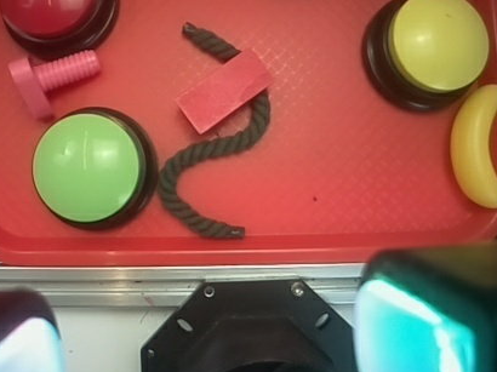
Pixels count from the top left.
At its longest, the red block measures roughly 7 cm.
The span of the red block from edge to edge is 3 cm.
Going straight from the red tray seen at (333,201) to the red block seen at (224,92) covers 11 cm.
